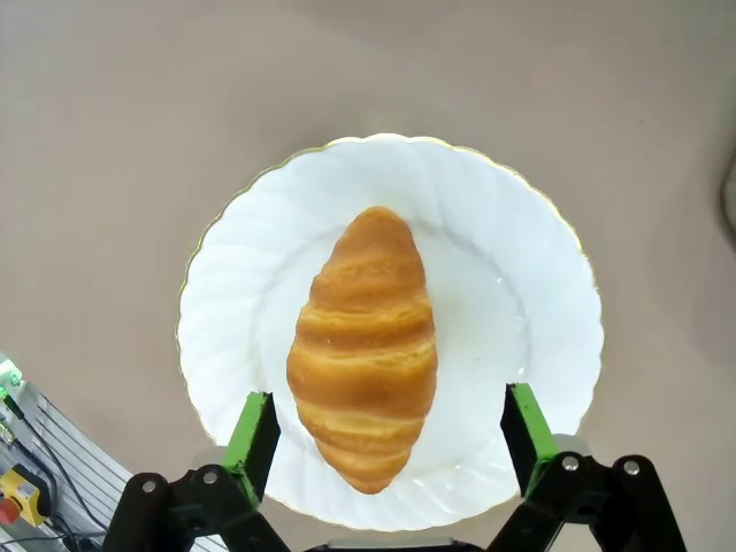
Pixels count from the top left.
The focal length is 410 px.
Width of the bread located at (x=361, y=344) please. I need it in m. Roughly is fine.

about 0.06 meters

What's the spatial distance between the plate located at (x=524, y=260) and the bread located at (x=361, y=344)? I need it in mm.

about 86 millimeters

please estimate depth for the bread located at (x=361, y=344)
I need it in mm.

about 167 millimeters

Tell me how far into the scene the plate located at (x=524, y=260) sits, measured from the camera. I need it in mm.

about 185 millimeters

